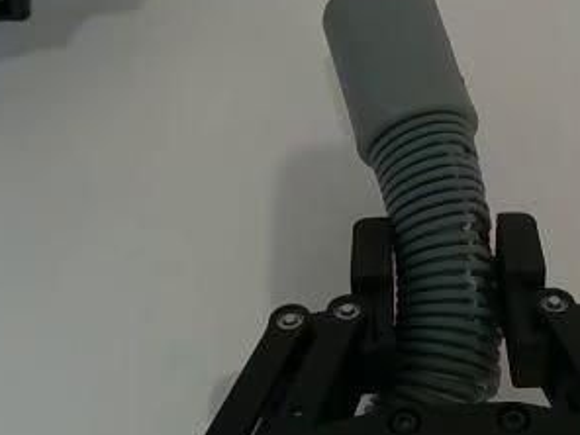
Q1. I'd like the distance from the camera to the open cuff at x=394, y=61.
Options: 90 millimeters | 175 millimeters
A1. 175 millimeters

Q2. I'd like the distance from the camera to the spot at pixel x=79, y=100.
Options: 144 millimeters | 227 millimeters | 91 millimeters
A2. 227 millimeters

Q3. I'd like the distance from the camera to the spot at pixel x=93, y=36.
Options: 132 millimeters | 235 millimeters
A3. 235 millimeters

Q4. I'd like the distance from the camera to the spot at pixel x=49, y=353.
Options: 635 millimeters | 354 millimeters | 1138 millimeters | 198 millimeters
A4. 198 millimeters

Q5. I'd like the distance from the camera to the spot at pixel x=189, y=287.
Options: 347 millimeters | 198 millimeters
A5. 198 millimeters

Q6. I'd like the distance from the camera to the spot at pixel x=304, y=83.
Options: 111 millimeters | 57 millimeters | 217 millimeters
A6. 217 millimeters

